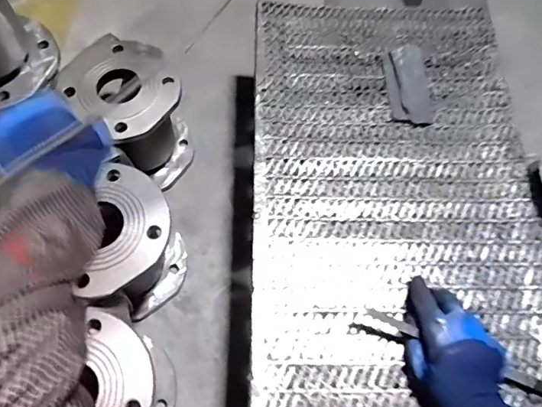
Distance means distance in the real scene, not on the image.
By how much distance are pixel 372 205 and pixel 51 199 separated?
41.6 cm

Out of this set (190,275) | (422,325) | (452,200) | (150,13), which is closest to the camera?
(422,325)

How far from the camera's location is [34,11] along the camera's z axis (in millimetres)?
981

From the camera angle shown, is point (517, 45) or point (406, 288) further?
point (517, 45)

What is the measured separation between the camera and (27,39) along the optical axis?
634 millimetres

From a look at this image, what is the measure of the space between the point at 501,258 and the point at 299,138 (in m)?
0.31

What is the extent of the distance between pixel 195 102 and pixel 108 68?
250 mm

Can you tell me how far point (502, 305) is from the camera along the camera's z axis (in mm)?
554

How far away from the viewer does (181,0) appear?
1.01 meters

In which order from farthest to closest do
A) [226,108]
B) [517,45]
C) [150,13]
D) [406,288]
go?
[517,45] → [150,13] → [226,108] → [406,288]

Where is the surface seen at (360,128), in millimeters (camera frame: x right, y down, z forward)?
(132, -110, 653)

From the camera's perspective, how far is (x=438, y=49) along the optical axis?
71.5cm

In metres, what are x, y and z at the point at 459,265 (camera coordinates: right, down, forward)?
(0.243, 0.079, 0.574)

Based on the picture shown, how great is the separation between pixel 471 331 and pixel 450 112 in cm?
33.2

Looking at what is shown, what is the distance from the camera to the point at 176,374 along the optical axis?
26.89 inches

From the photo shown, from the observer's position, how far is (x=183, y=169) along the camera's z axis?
2.668ft

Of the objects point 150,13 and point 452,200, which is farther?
point 150,13

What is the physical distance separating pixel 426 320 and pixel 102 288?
14.99 inches

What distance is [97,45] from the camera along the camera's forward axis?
27.56 inches

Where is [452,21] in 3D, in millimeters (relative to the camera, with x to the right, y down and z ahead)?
(307, -306, 743)

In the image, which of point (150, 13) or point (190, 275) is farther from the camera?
point (150, 13)

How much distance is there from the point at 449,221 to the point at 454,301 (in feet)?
0.43

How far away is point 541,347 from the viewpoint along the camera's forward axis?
1.761ft
